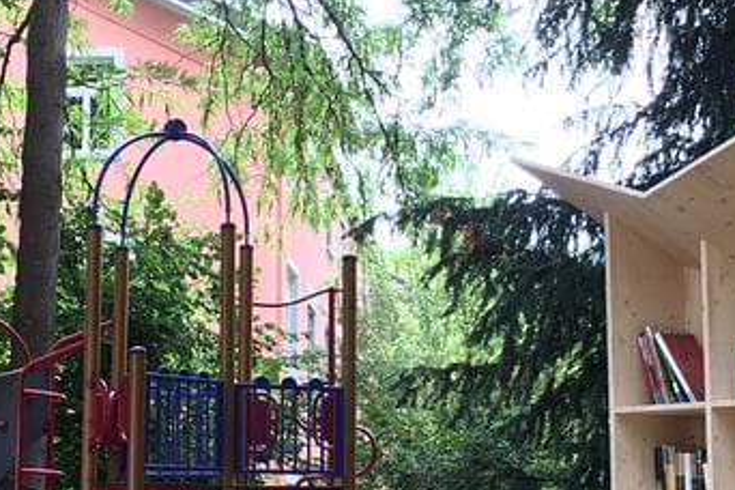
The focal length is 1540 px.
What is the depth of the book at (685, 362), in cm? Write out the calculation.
Endpoints: (678, 332), (702, 400)
True span ≈ 27.8 cm
Span in pixels = √((702 - 678)² + (400 - 332)²) = 72 px
Depth = focal length · true span / span in pixels = 1540 · 27.8 / 72 = 594.6 cm
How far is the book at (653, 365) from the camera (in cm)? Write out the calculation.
Endpoints: (642, 329), (661, 404)
True span ≈ 29.4 cm
Span in pixels = √((661 - 642)² + (404 - 329)²) = 77 px
Depth = focal length · true span / span in pixels = 1540 · 29.4 / 77 = 588.0 cm
